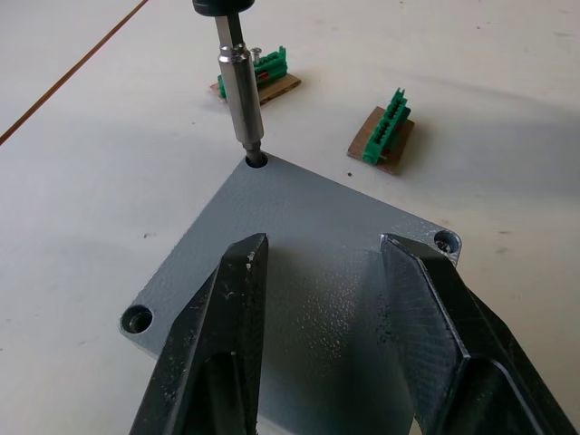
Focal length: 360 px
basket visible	No
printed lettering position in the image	Not visible
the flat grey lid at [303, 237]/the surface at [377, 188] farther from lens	The surface at [377, 188]
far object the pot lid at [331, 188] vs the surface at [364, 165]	Can't see any pot lid
